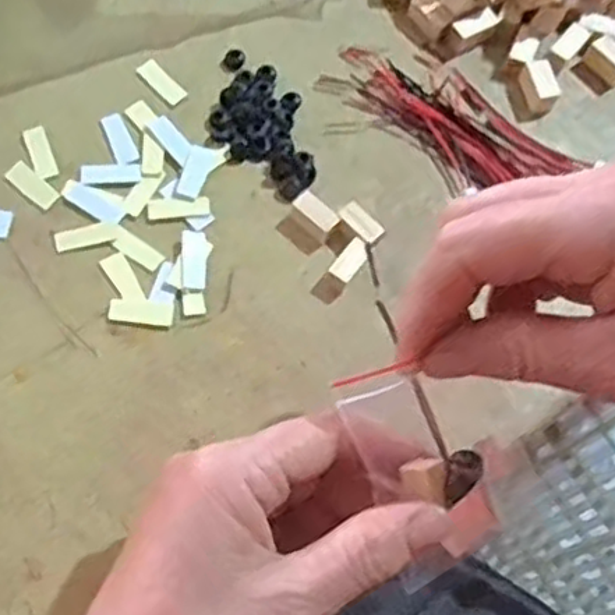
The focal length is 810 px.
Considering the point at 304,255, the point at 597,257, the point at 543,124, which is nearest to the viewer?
the point at 597,257

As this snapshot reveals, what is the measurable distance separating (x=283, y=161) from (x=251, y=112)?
30 millimetres

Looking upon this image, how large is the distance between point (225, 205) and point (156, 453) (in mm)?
122

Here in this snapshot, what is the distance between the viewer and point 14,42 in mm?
410

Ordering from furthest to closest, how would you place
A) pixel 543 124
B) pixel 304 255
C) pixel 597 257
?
pixel 543 124
pixel 304 255
pixel 597 257

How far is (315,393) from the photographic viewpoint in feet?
1.145

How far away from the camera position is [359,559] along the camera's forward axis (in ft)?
0.806

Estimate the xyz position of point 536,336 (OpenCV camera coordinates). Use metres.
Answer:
(0.064, 0.010, 0.253)

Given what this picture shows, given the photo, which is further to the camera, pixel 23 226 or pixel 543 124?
pixel 543 124

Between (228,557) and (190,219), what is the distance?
18.2 cm

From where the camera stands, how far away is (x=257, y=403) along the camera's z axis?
34.2cm

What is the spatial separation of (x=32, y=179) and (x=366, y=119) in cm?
15.9

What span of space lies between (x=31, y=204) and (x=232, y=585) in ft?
0.706

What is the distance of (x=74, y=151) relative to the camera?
15.13 inches

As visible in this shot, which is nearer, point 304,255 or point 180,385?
point 180,385

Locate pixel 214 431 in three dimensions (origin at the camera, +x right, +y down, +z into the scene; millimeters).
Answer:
(-39, 52, 334)

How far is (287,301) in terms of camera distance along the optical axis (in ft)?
1.201

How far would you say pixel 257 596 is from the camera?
23.3 centimetres

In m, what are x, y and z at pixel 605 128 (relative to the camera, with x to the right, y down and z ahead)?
(0.133, -0.078, 0.430)

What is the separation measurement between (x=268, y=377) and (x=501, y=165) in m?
0.148

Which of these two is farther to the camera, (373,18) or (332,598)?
(373,18)

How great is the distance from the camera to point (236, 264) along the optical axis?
0.370 metres

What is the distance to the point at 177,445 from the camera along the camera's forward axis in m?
0.329
